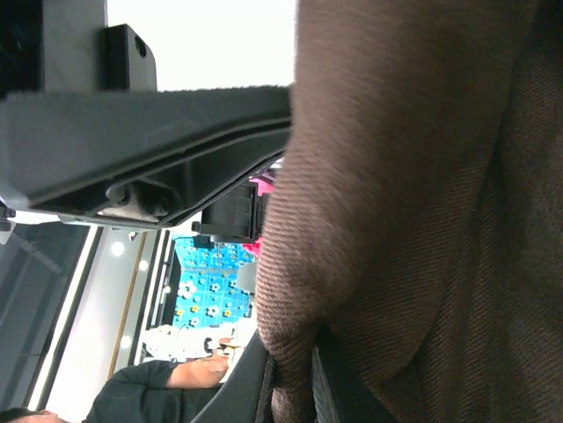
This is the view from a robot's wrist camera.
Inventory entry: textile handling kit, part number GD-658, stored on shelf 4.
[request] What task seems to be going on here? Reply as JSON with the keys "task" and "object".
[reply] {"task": "handling fabric", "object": "brown cloth"}
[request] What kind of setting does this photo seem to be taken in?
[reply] It seems to be an indoor room with bright lights and other people or equipment in the background.
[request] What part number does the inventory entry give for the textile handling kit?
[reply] The part number is GD-658.
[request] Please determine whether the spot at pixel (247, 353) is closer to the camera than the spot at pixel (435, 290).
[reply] Yes
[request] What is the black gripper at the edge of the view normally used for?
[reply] Grasping and holding objects
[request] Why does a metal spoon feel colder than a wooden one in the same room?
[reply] Metal conducts heat away from your hand faster than wood does.
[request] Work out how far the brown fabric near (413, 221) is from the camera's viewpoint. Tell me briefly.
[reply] That's 9.7 cm.
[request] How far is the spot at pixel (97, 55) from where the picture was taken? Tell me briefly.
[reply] Somewhere near 11.6 cm.
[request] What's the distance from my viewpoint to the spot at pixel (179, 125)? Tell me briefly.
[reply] 7.1 cm from the camera.
